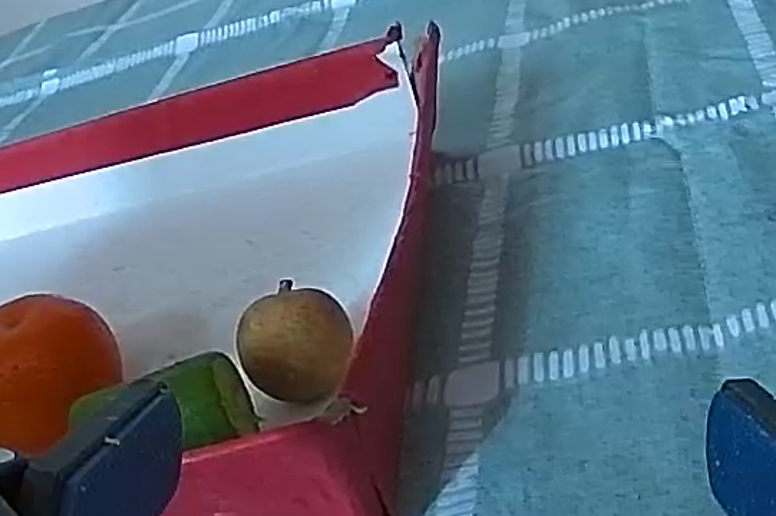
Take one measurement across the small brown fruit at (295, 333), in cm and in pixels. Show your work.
Actual size ≈ 2.6 cm
Edges: (278, 400), (307, 288)
Apparent size = √((307 − 278)² + (400 − 288)²) = 116 px
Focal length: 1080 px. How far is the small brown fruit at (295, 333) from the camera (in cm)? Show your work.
Distance = focal length × actual size ÷ apparent size = 1080 × 2.6 ÷ 116 = 24.2 cm
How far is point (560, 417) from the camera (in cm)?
21.5
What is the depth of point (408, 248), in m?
0.244
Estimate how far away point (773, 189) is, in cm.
26.6
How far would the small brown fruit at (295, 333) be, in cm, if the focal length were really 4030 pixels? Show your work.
Distance = focal length × actual size ÷ apparent size = 4030 × 2.6 ÷ 116 = 90.3 cm
